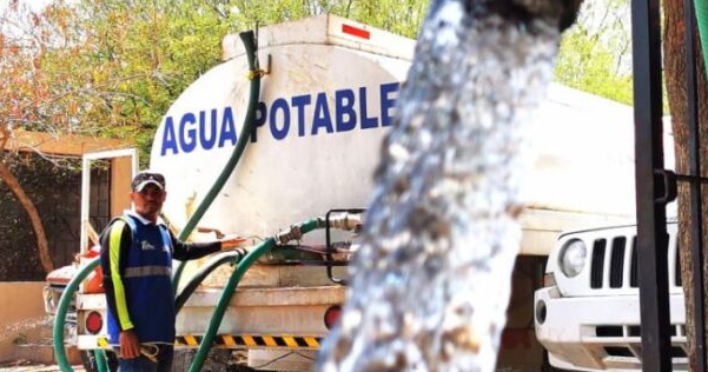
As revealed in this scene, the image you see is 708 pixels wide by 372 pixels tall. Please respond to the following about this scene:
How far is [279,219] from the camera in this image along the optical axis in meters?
6.30

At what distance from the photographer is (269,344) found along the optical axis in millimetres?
5880

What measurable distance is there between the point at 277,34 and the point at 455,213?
5620 millimetres

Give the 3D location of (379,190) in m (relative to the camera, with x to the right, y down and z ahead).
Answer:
(0.02, 0.00, 0.80)

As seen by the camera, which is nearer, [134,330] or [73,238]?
[134,330]

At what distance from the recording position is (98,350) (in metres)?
6.34

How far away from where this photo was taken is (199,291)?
20.3ft

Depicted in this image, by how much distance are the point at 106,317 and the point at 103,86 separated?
9.36m

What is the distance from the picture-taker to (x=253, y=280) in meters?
6.07

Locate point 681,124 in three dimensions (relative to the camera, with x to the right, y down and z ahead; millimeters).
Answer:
(1182, -223, 3631)

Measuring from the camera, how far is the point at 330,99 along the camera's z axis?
6.05 m

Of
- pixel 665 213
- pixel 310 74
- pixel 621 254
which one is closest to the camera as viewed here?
pixel 665 213

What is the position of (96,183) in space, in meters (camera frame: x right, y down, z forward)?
(-3.47, -0.04, 13.13)

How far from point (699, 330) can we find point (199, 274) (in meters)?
4.12

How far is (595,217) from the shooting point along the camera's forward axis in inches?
273

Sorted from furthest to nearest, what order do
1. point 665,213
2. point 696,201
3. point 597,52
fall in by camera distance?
1. point 597,52
2. point 696,201
3. point 665,213

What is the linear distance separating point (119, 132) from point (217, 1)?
3.64 m

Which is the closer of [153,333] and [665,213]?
[665,213]

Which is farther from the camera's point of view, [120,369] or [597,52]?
[597,52]

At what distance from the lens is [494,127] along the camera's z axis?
32.8 inches

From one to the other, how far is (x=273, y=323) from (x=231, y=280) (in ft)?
1.19

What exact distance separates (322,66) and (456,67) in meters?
5.31

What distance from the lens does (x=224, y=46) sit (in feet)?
21.8
